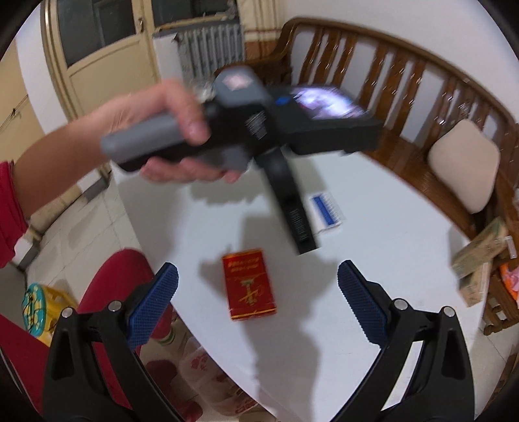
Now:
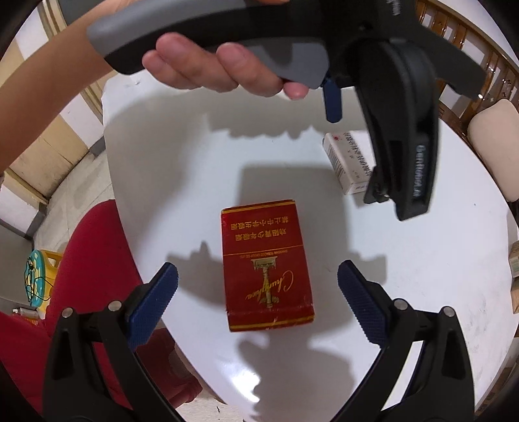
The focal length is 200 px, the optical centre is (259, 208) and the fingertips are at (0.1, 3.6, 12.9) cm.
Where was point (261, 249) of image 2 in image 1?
[245, 275]
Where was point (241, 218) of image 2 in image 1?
[233, 260]
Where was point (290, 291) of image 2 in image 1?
[262, 296]
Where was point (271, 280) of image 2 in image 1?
[252, 290]
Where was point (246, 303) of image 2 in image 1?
[239, 303]
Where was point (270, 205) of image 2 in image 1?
[248, 253]
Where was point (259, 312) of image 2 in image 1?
[246, 307]
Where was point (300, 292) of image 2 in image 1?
[267, 296]
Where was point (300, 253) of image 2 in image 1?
[265, 276]
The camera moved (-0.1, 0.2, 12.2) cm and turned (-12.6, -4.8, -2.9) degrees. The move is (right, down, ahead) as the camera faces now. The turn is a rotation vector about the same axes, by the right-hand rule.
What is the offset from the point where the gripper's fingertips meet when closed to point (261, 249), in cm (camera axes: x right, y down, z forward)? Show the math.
Match in image 1: (245, 275)
Lens distortion: too large to triangulate
Estimated depth ≈ 12.9 cm
Right of the camera = (x - centre x) · depth / focal length = (261 - 259) · 12.9 / 200 = 0.1 cm
Down from the camera = (y - centre y) · depth / focal length = (249 - 208) · 12.9 / 200 = 2.6 cm
Offset = (right, down, depth) - fingertips = (0.1, 2.6, 12.9) - (0.1, 3.6, 12.9) = (0.0, -1.0, 0.0) cm
If I closed now, would that point be between the fingertips? yes
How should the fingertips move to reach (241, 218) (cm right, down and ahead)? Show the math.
Match in image 1: (233, 260)
Lens distortion: small
Corrected for the turn = (233, 260) rotated by (12.6, 4.8, 2.9) degrees = (249, 214)
Parallax in x = 249 - 241 = 8 px, too small to triangulate
Estimated depth ≈ 13.9 cm
Right of the camera = (x - centre x) · depth / focal length = (241 - 259) · 13.9 / 200 = -1.3 cm
Down from the camera = (y - centre y) · depth / focal length = (218 - 208) · 13.9 / 200 = 0.7 cm
Offset = (right, down, depth) - fingertips = (-1.3, 0.7, 13.9) - (0.1, 3.6, 12.9) = (-1.4, -2.9, 1.0) cm
If I closed now, would that point be between the fingertips? no
